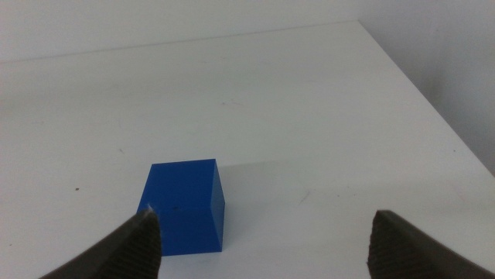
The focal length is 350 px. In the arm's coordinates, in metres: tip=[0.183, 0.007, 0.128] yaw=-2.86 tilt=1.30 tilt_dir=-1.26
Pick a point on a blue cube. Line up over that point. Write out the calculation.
Blue cube: pixel (183, 205)
Spot straight below the gripper: below the image
Gap right in the image ≈ -0.058 m
Gap up in the image ≈ 0.090 m
Image right, in the arm's axes = (cos(yaw), sin(yaw)) = (cos(-2.86), sin(-2.86)) = (-0.961, -0.278)
Image up, in the arm's axes = (-sin(yaw), cos(yaw)) = (0.278, -0.961)
Move = gap right × image right + gap up × image up = -0.058 × (-0.961, -0.278) + 0.090 × (0.278, -0.961) = (0.081, -0.070) m
Goal = tip + move = (0.183, 0.007) + (0.081, -0.070) = (0.264, -0.063) m
Distance to move = √(0.081² + (-0.070)²) = 0.107 m
Lined up before the move (within 0.02 m)? 0.107 ≥ 0.02, so no
